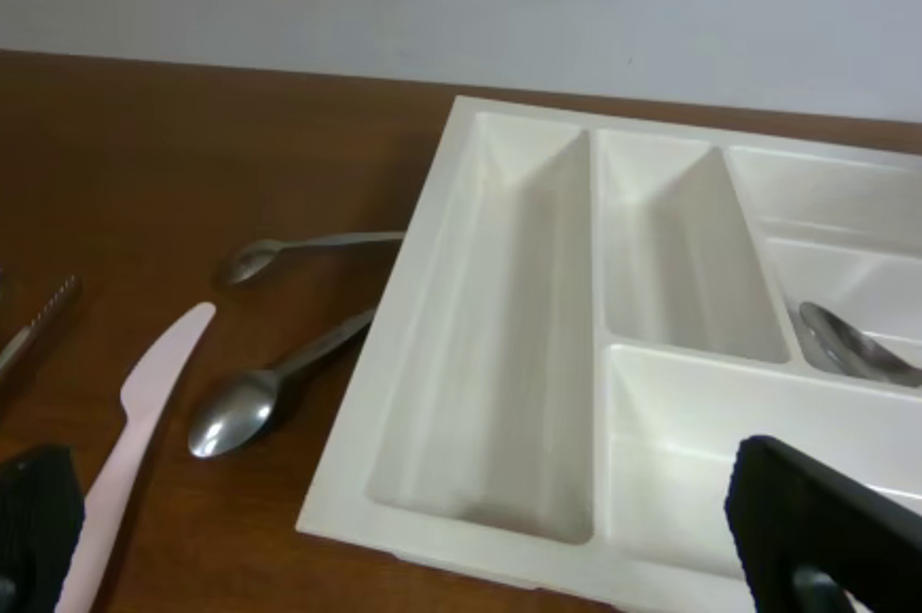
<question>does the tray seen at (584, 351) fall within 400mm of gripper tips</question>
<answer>yes</answer>
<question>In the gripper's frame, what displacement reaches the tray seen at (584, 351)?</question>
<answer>right by 75mm, down by 104mm, forward by 173mm</answer>
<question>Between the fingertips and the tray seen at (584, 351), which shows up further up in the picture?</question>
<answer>the tray seen at (584, 351)</answer>
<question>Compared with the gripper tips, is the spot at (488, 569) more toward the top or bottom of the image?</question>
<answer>bottom</answer>
